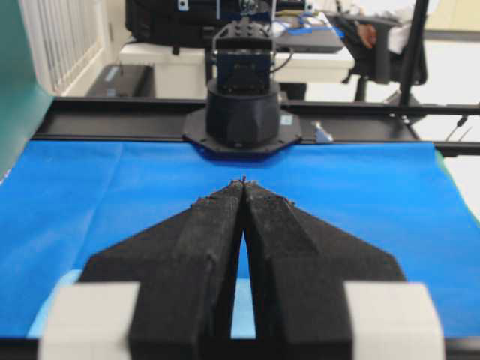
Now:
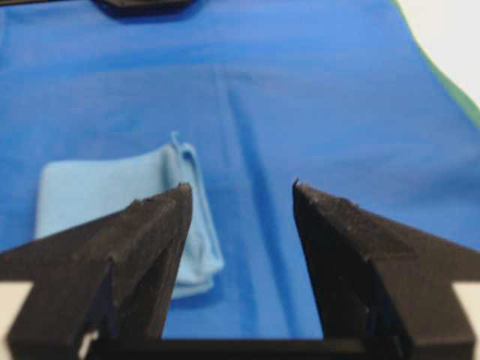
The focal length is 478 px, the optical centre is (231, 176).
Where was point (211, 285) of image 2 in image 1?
out of view
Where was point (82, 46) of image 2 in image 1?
[180, 179]
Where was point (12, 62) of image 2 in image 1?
[122, 184]
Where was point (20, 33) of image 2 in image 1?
[131, 163]
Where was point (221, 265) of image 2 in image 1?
out of view
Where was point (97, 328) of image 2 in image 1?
on the gripper
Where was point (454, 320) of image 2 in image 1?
on the gripper
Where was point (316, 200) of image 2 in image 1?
on the gripper
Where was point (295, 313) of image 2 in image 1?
out of view
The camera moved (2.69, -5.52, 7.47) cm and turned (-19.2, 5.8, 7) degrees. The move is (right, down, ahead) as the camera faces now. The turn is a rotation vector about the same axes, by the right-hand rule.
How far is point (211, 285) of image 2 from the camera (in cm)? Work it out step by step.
Match in image 1: out of view, so can't triangulate
Estimated depth: about 38.5 cm
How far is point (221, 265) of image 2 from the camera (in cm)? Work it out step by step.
Match in image 1: out of view, so can't triangulate
Estimated depth: about 38.3 cm
